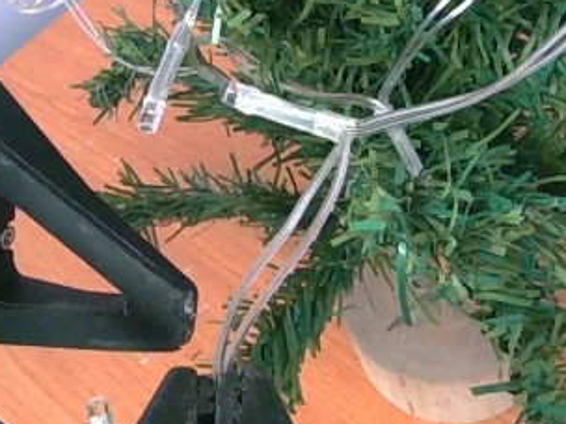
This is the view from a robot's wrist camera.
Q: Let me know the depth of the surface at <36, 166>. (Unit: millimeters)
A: 154 mm
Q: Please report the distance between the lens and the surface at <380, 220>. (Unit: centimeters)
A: 15.6 cm
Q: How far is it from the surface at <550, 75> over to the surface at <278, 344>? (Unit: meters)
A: 0.118 m
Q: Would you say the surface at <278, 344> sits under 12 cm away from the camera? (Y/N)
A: N
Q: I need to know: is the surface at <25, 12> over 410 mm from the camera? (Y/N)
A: Y
